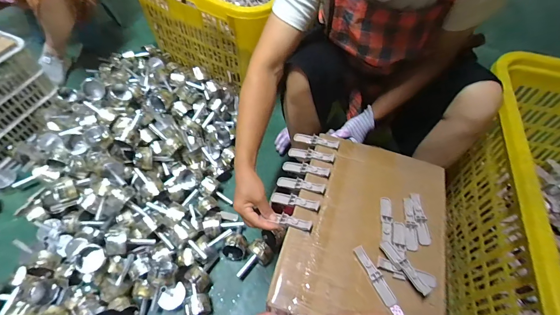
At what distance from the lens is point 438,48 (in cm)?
65.1

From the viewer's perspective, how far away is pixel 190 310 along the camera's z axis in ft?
2.26

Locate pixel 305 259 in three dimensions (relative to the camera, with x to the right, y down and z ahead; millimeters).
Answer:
(44, 177, 512)

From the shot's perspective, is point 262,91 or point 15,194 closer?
point 262,91

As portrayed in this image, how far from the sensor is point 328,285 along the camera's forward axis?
1.596 ft

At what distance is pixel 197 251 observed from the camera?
28.81 inches

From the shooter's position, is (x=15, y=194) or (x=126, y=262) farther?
(x=15, y=194)

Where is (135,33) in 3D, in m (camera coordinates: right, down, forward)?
(-0.611, -0.525, 1.253)

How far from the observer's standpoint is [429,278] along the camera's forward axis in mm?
491

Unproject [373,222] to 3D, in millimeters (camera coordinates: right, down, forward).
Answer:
(176, 122, 554)

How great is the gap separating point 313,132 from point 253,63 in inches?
9.64

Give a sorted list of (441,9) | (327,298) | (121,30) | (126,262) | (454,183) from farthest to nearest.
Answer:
(121,30), (454,183), (126,262), (441,9), (327,298)

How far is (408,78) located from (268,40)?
335 millimetres

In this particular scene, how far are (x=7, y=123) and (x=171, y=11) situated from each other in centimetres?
59.2

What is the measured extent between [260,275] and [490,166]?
651 mm

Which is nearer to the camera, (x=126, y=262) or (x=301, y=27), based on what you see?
(x=301, y=27)

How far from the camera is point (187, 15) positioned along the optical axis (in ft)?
3.06

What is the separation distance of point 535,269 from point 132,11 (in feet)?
6.29

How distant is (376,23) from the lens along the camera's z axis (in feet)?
1.94

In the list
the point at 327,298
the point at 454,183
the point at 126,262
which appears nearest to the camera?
the point at 327,298

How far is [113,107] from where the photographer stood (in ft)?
2.93

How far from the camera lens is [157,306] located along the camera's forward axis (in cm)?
71.7

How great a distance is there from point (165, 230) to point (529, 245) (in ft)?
2.47
